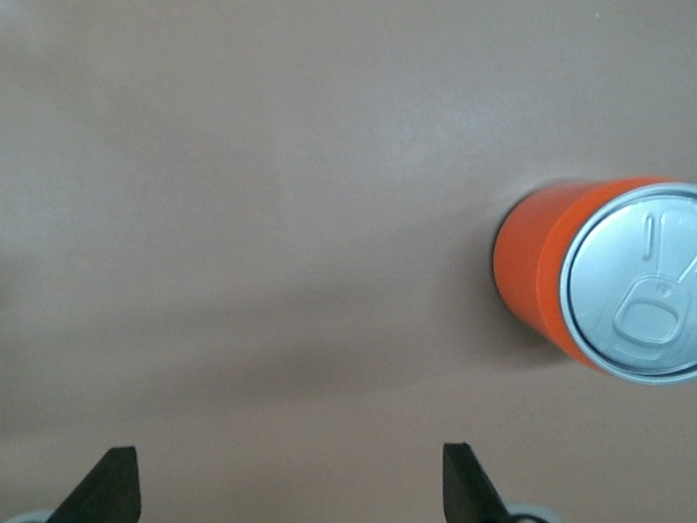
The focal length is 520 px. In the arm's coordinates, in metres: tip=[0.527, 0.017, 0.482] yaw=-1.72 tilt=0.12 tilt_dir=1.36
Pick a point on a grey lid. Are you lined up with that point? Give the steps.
Grey lid: at (657, 268)
Where the gripper would land: (358, 269)
Offset right in the image ~ 0.252 m
Offset up in the image ~ 0.026 m
Image right, in the arm's axes = (cos(yaw), sin(yaw)) = (cos(-1.72), sin(-1.72)) = (-0.149, -0.989)
Image up, in the arm's axes = (-sin(yaw), cos(yaw)) = (0.989, -0.149)
Move = offset right * image right + offset up * image up = 0.252 * (-0.149, -0.989) + 0.026 * (0.989, -0.149) = (-0.012, -0.253) m
New position = tip + move = (0.527, 0.017) + (-0.012, -0.253) = (0.515, -0.236) m
Length of the move = sqrt((-0.012)**2 + (-0.253)**2) = 0.253 m
Lined up (within 0.02 m)? 0.253 >= 0.02, so no
